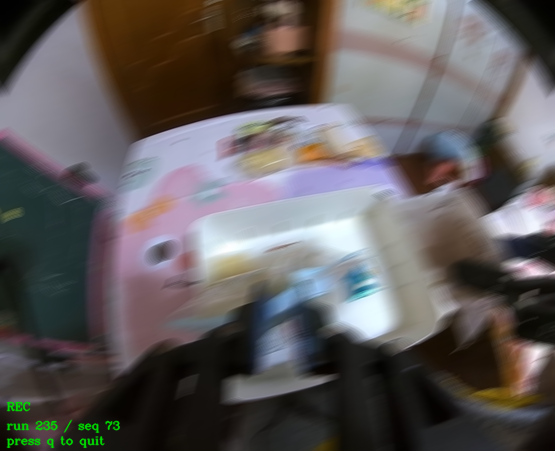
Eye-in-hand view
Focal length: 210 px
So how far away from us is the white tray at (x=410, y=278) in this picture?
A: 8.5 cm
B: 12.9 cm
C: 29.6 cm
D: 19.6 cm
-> C
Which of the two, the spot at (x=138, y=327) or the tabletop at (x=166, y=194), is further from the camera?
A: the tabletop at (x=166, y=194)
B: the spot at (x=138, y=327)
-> A
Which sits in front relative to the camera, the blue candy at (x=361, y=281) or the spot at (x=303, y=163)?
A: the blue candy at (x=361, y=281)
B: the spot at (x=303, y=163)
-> A
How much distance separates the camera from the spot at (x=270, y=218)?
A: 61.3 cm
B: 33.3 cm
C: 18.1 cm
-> B
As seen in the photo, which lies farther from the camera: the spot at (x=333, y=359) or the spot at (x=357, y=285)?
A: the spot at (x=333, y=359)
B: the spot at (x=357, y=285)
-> B
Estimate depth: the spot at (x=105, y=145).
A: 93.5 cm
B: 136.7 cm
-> A
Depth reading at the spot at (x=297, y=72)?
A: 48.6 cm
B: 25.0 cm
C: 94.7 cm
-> C
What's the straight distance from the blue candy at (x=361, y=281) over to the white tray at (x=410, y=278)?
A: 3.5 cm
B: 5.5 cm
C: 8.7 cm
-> C
